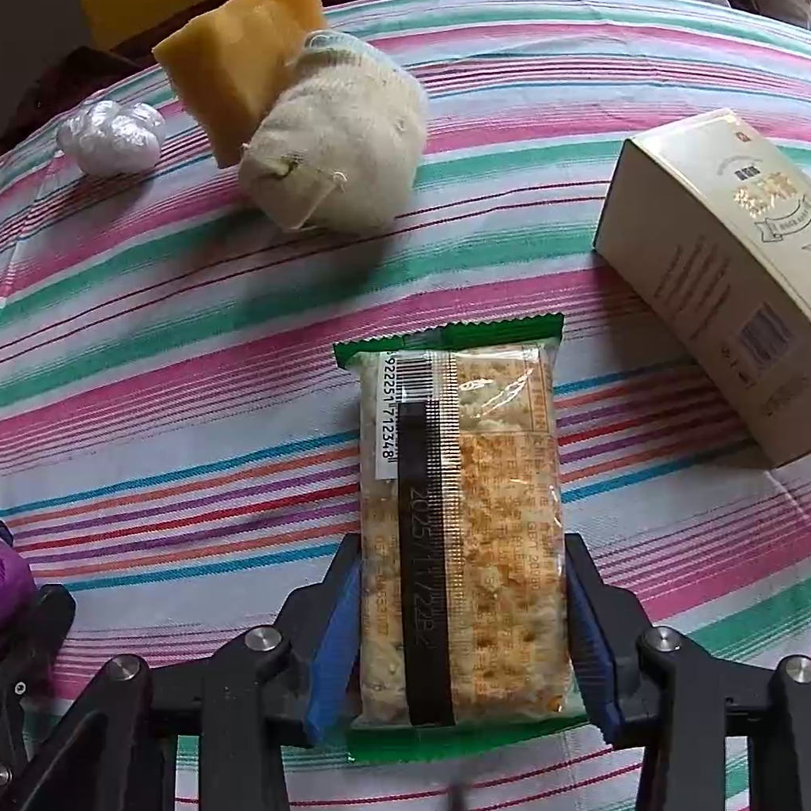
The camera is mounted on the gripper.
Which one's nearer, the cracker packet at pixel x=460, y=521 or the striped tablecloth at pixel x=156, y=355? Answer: cracker packet
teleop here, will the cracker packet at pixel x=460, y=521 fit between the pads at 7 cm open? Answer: yes
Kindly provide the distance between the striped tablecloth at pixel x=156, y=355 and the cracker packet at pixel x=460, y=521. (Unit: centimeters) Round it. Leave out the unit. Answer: 12
